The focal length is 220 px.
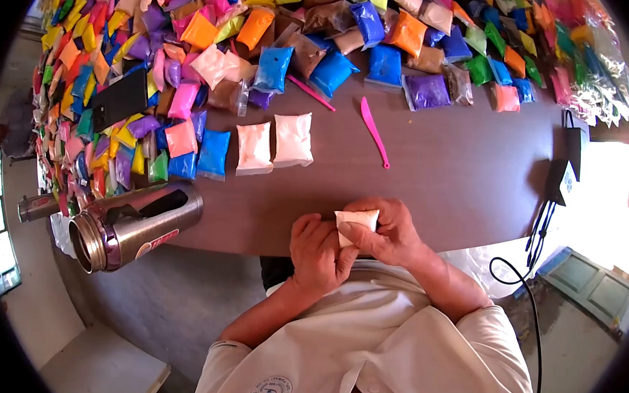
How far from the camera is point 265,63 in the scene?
0.248m

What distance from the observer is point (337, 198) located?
310 millimetres

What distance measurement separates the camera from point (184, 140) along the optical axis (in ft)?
0.924

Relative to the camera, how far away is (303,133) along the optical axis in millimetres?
286

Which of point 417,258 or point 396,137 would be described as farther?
point 396,137

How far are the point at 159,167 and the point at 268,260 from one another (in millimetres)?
269

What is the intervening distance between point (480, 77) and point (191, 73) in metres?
0.460

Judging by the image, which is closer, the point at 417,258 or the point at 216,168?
the point at 417,258

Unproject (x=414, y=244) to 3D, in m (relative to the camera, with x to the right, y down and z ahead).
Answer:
(0.125, 0.062, 0.256)

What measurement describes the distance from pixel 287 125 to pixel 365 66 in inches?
5.70

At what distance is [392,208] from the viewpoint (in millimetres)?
240

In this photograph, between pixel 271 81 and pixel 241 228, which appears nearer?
pixel 271 81

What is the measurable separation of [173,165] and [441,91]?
42.8 centimetres

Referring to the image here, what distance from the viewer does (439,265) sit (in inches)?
10.37

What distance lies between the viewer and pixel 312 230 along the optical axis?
295mm

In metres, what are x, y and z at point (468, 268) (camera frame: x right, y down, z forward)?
(0.394, 0.191, 0.450)

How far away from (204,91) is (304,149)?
18.7 centimetres

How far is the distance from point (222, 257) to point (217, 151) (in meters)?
0.805

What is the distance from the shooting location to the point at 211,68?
0.251m

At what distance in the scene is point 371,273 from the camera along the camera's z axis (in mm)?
356

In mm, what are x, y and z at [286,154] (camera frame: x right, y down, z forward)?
(-37, -56, 292)
